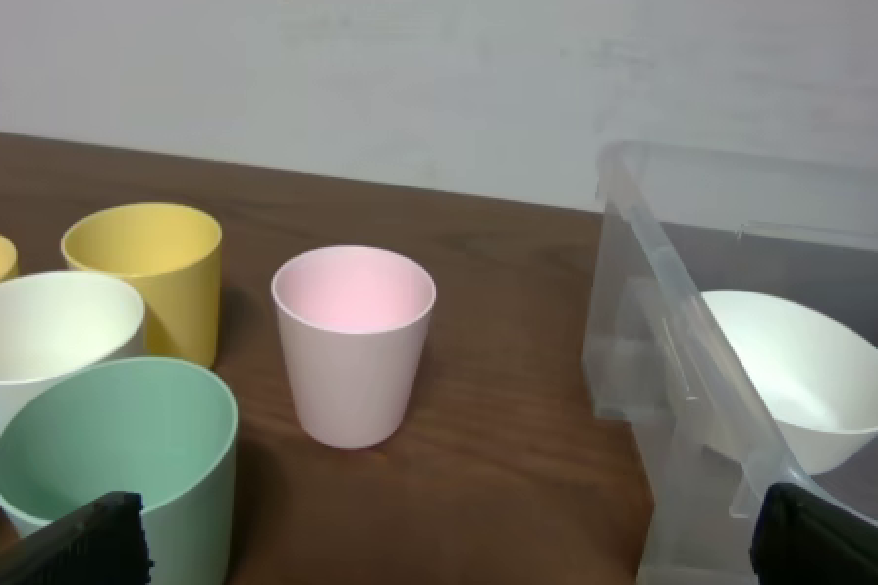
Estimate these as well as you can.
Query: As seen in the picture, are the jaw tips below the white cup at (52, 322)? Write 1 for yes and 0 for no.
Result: 1.
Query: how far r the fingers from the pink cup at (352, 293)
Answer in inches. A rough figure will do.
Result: Around 10 in to the pink cup at (352, 293).
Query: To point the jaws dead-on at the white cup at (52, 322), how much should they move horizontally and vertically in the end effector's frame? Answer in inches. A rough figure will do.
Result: The alignment correction needed for the white cup at (52, 322) in the gripper's own frame is 7 in to the left and 3 in down.
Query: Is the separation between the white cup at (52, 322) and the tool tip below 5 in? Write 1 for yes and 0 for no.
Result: 0
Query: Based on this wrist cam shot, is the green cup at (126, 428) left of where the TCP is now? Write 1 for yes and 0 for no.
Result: 1
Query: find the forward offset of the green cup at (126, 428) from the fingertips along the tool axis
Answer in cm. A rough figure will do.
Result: Around 13 cm to go.
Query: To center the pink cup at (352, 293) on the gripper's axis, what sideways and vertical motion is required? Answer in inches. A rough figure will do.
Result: To line the gripper up with the pink cup at (352, 293) in its own frame, it should move 2 in to the left and 3 in down.
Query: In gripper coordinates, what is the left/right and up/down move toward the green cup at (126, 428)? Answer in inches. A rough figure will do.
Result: The gripper should go 5 in to the left and 3 in down.
